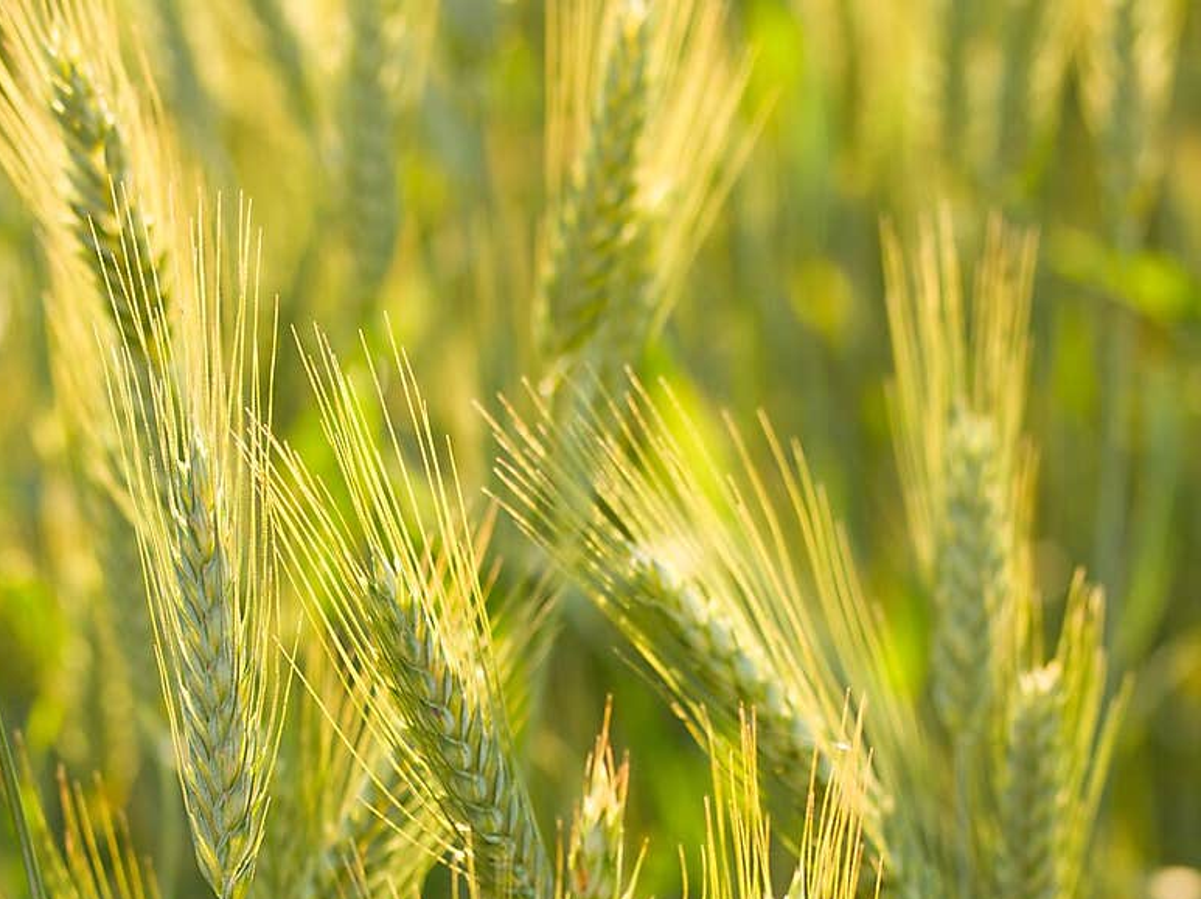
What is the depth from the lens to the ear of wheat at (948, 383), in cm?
88.3
